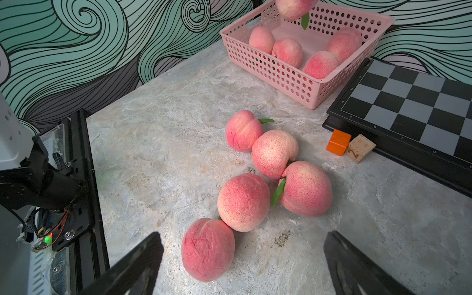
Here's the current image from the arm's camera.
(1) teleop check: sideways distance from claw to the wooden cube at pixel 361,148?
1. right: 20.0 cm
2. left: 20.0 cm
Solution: 1.
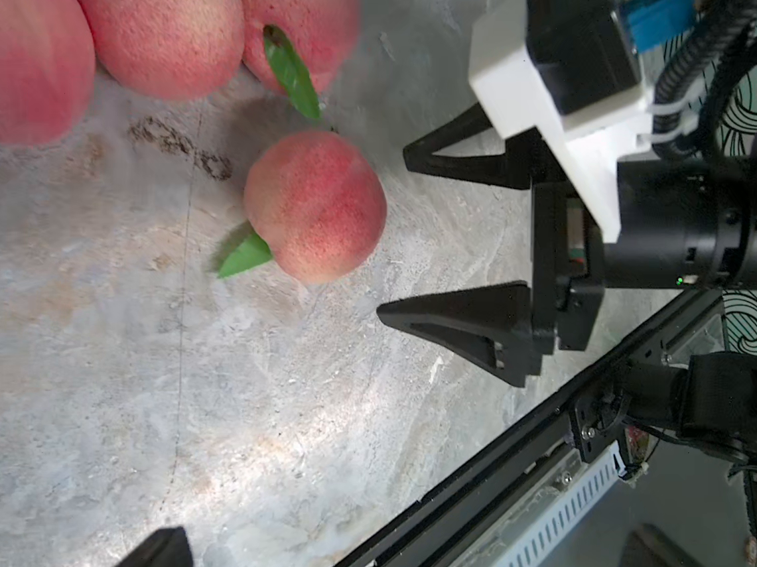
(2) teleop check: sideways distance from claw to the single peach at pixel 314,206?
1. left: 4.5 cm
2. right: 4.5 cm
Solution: 1.
